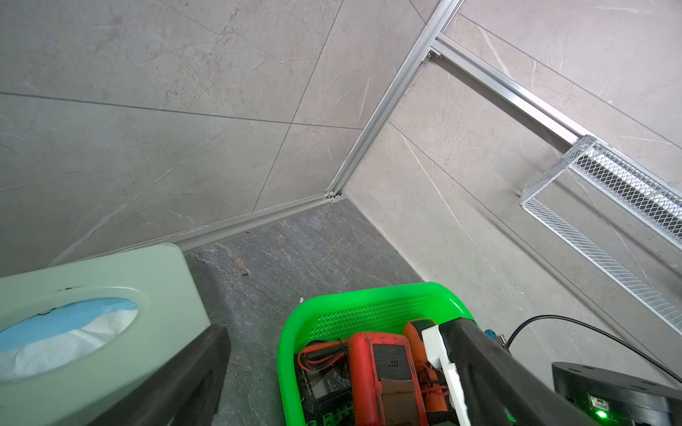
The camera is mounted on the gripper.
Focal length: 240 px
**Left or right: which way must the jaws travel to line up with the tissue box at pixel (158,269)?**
left

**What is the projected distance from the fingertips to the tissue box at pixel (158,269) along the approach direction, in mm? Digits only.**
117

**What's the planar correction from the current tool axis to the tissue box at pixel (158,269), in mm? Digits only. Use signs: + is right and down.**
[-177, 70]

